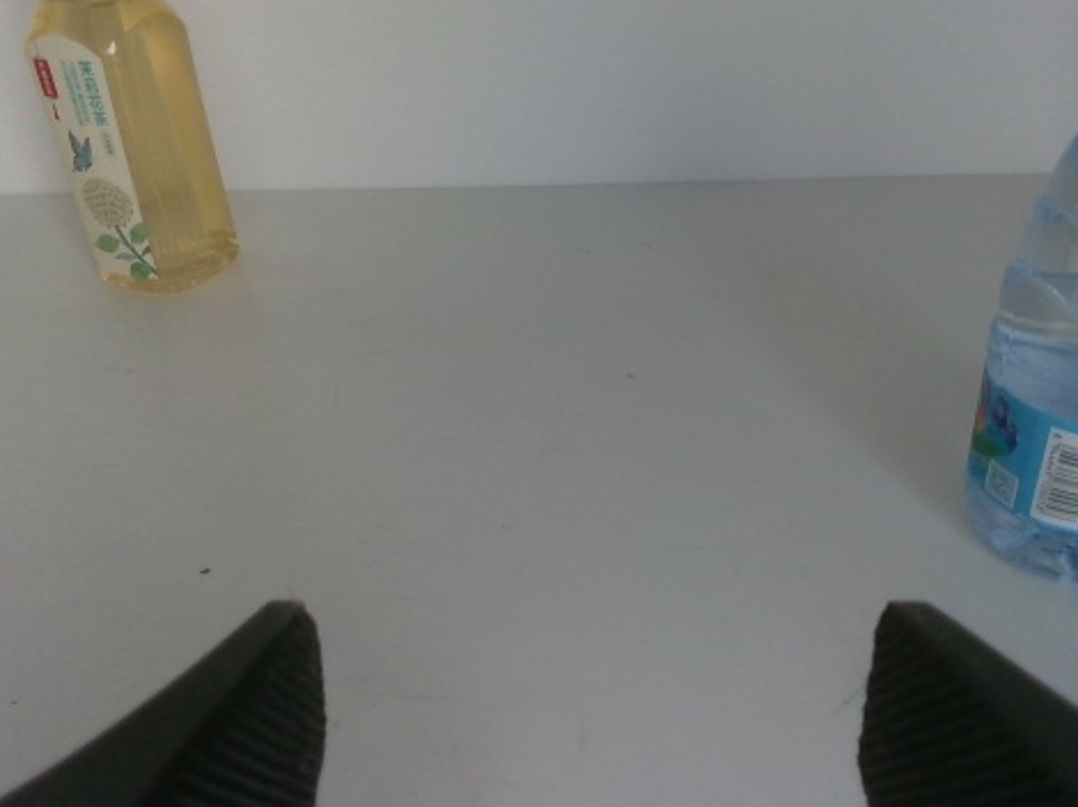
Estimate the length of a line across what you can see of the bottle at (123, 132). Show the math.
Real size ≈ 7.0 cm
Endpoints: (57, 149), (204, 113)
Size in the image = √((204 − 57)² + (149 − 113)²) = 151 px
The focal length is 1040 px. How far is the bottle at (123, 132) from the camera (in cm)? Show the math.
Depth = focal length × real size / size in the image = 1040 × 7.0 / 151 = 48.2 cm
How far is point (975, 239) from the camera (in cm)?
53.5
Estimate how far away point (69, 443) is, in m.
0.425
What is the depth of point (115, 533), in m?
0.377
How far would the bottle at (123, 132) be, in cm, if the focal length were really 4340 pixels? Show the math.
Depth = focal length × real size / size in the image = 4340 × 7.0 / 151 = 201.2 cm
